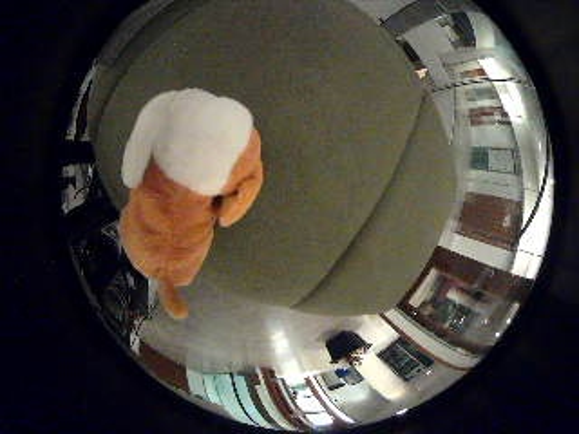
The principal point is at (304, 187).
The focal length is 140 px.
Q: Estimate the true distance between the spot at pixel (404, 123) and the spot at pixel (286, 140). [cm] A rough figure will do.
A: 26
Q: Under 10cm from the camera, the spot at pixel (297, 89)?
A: no
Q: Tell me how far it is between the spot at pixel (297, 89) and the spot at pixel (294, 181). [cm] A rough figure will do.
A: 12
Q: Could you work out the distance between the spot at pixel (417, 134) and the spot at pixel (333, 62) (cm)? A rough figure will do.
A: 25
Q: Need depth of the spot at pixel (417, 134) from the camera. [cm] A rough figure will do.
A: 26
